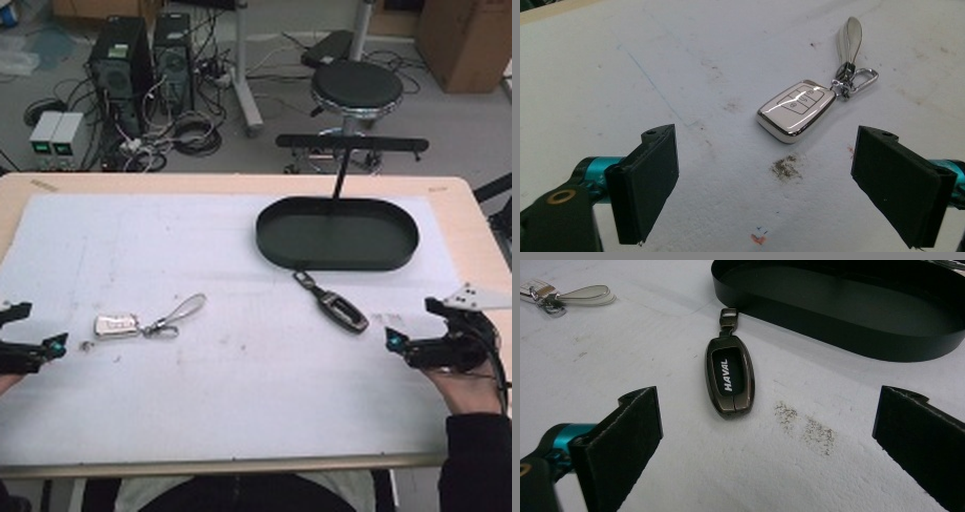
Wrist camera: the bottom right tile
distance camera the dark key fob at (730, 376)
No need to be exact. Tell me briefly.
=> The dark key fob at (730, 376) sits 19 centimeters from the camera.
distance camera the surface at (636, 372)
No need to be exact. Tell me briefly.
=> The surface at (636, 372) sits 22 centimeters from the camera.
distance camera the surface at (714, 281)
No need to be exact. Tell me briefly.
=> The surface at (714, 281) sits 28 centimeters from the camera.
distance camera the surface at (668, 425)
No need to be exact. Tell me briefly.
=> The surface at (668, 425) sits 18 centimeters from the camera.
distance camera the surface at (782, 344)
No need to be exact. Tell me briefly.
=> The surface at (782, 344) sits 23 centimeters from the camera.
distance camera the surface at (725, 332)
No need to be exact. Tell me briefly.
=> The surface at (725, 332) sits 24 centimeters from the camera.
